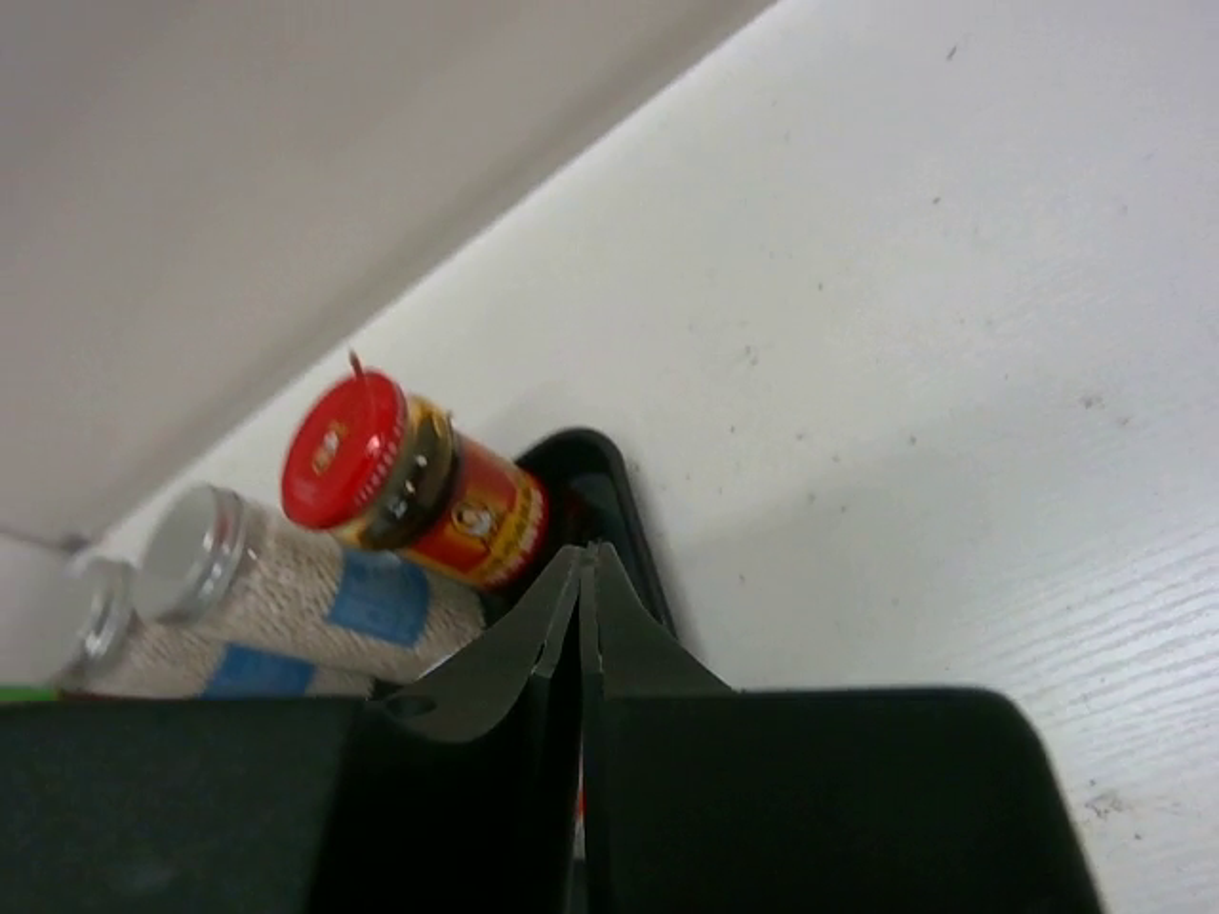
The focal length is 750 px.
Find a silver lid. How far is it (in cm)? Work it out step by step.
Position in the image: (197, 543)
Opposite edges: (167, 622), (218, 488)
Apparent size = √((218 − 167)² + (622 − 488)²) = 143 px
Physical size ≈ 5.4 cm
Depth = focal length × physical size ÷ apparent size = 750 × 5.4 ÷ 143 = 28.3 cm
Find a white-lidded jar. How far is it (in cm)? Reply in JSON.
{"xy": [111, 655], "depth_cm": 32.2}
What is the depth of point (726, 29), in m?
0.49
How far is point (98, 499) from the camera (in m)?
0.80
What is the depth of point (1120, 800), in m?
0.21
